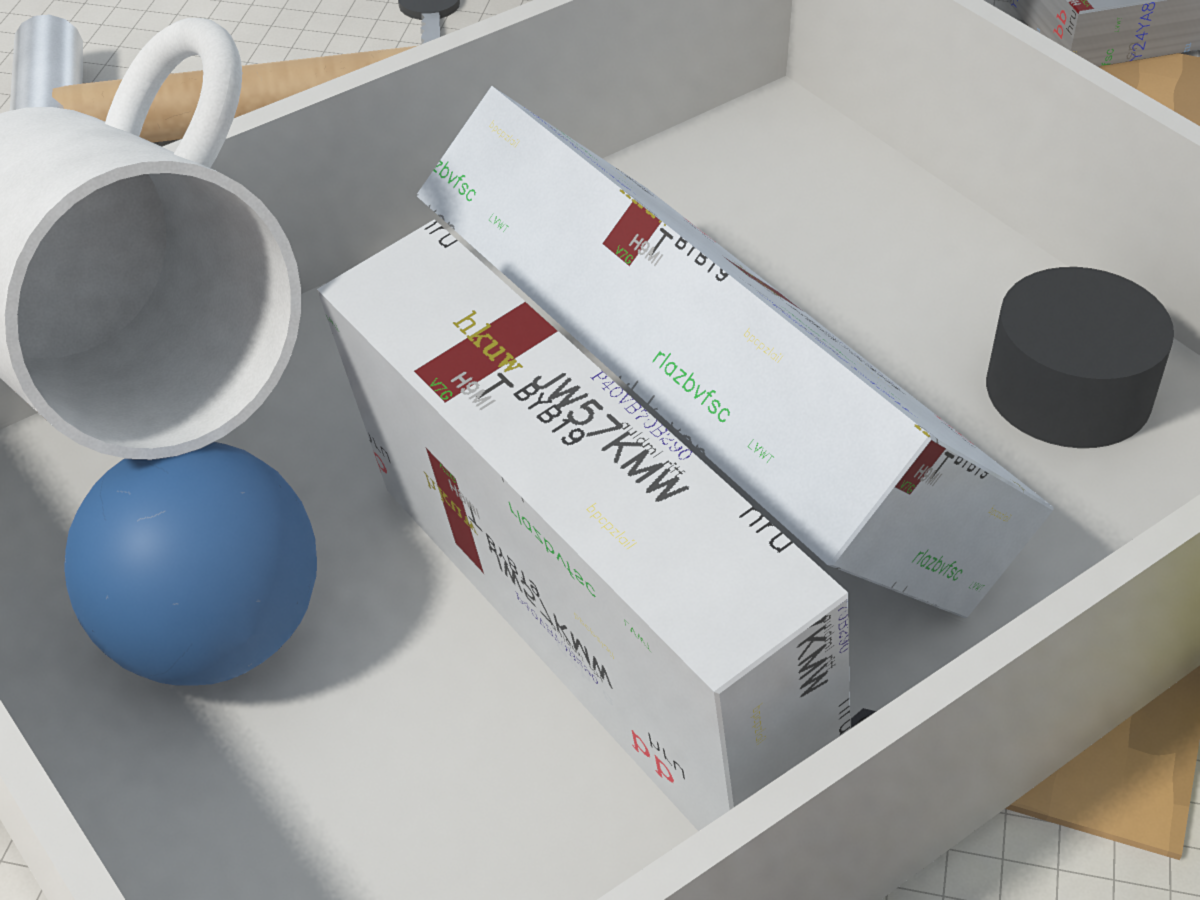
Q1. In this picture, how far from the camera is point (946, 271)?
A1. It's 24.0 inches away.

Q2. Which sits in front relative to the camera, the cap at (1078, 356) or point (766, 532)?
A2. Looks like point (766, 532).

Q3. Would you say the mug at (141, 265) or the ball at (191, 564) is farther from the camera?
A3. It's the mug.

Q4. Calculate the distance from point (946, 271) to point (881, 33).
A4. 3.8 inches or so.

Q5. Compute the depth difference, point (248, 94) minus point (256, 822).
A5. Around 8.2 inches deeper.

